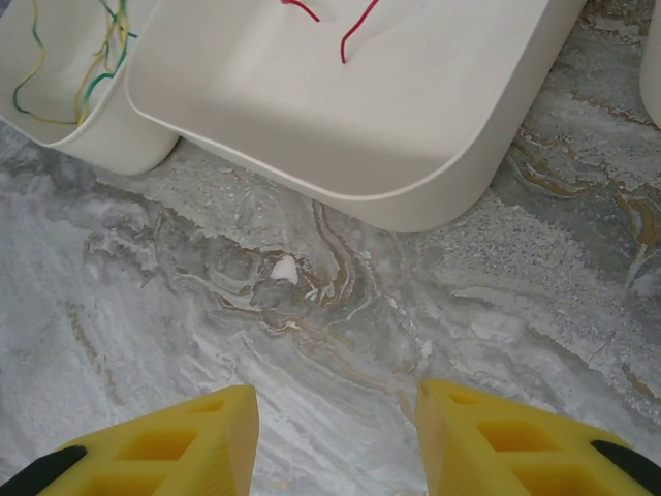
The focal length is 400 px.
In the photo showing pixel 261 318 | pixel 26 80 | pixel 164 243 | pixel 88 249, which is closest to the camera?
pixel 261 318

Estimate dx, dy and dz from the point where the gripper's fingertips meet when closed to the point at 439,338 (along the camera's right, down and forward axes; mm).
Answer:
(56, 13, 121)

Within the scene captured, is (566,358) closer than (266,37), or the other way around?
(566,358)

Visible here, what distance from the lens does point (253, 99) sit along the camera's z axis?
320 mm

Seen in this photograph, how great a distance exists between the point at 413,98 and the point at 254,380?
0.21 metres

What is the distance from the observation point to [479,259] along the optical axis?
21.7cm

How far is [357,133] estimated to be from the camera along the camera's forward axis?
0.27m

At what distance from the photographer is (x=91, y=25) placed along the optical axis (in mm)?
463

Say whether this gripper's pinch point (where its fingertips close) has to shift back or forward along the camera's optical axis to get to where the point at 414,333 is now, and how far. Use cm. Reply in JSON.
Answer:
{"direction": "forward", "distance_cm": 12.8}

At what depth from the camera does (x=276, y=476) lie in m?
0.23

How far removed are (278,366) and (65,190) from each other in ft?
1.05

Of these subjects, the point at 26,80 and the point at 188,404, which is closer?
the point at 188,404

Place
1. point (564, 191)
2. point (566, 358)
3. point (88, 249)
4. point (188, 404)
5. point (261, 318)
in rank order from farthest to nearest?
point (88, 249)
point (261, 318)
point (564, 191)
point (566, 358)
point (188, 404)

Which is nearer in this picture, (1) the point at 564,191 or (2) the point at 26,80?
(1) the point at 564,191

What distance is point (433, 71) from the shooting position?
258 mm

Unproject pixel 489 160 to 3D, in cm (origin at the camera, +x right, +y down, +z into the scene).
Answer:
(7.2, -4.0, 18.5)

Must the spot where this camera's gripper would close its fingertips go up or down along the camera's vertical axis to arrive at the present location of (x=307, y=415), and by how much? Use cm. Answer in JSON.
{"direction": "down", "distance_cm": 6.2}

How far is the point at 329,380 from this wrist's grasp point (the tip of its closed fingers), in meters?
0.15

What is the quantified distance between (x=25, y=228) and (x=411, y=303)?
0.43 m

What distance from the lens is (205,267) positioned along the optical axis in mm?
301

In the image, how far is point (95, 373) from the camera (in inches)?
12.56

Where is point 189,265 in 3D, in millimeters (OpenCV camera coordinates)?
(-109, 13, 308)

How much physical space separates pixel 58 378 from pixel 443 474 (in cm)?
37.0

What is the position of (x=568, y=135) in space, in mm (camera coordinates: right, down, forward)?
(127, -60, 215)

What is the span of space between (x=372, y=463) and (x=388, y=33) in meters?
0.27

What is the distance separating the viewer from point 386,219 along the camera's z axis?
196 millimetres

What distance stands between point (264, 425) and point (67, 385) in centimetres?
19.7
